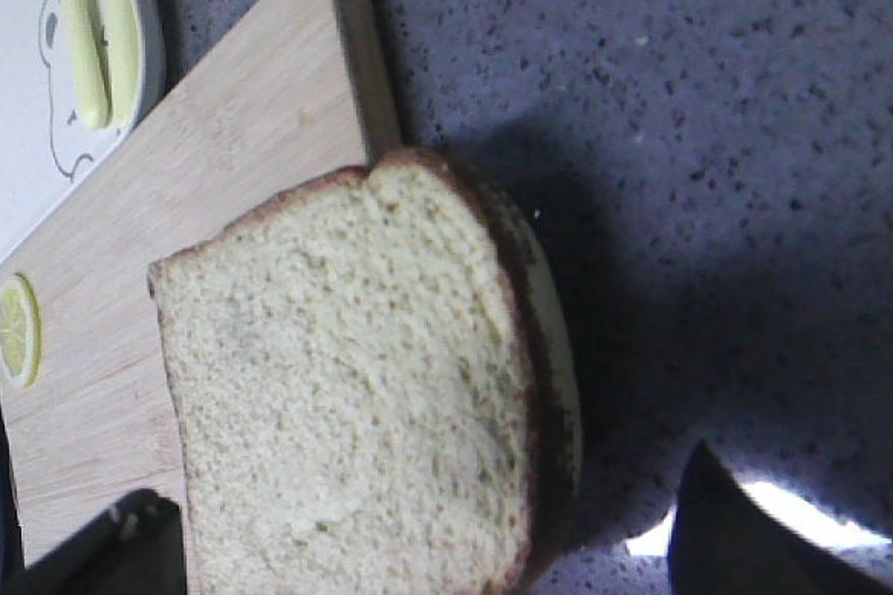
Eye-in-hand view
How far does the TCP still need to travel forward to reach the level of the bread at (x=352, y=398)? About 0.067 metres along the axis.
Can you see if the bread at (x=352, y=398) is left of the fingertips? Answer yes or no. yes
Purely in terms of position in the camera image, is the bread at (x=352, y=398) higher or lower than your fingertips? The bread at (x=352, y=398) is higher in the camera image.
